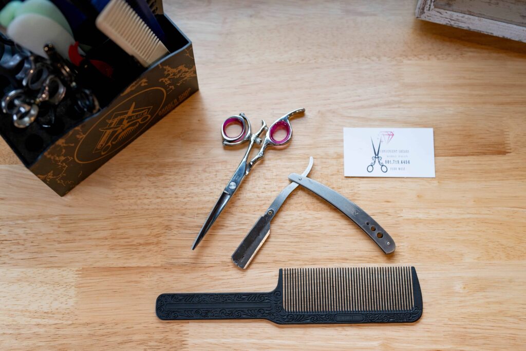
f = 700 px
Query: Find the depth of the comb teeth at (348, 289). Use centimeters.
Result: Approximately 65.1cm.
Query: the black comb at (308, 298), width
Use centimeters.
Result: roughly 4.9cm
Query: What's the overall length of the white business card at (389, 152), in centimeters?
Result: Estimated 9.0cm.
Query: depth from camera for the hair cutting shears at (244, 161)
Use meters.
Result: It's about 0.680m away.
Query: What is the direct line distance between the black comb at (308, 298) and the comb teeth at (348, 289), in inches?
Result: It's about 1.5in.
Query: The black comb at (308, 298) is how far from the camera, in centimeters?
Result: I'd estimate 65.1cm.
